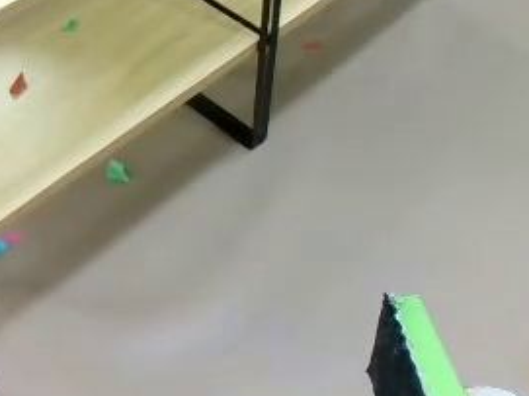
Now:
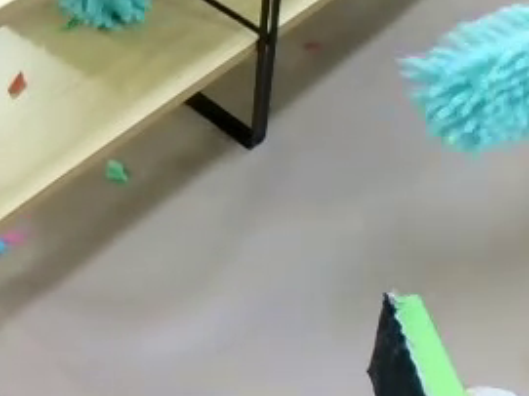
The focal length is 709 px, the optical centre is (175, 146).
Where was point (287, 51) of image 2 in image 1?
[288, 52]
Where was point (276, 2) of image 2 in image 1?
[276, 3]
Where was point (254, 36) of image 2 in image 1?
[255, 36]
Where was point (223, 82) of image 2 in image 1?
[224, 83]
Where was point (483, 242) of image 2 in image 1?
[483, 243]
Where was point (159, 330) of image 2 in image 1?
[159, 330]
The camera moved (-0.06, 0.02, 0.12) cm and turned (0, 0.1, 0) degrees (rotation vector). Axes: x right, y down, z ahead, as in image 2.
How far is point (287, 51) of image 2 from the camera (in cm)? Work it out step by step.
In image 1: (288, 52)
Lens distortion: small
Corrected for the turn = (288, 52) rotated by (0, -0.1, 0) degrees = (287, 52)
Parallax in y = 52 - 51 = 1 px, too small to triangulate
Depth by eye ≈ 87.9 cm
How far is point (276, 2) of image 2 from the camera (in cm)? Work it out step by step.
In image 1: (276, 3)
Lens distortion: small
Corrected for the turn = (276, 3) rotated by (0, -0.1, 0) degrees = (275, 3)
Parallax in x = 275 - 276 = -1 px, too small to triangulate
Depth by eye ≈ 62.6 cm
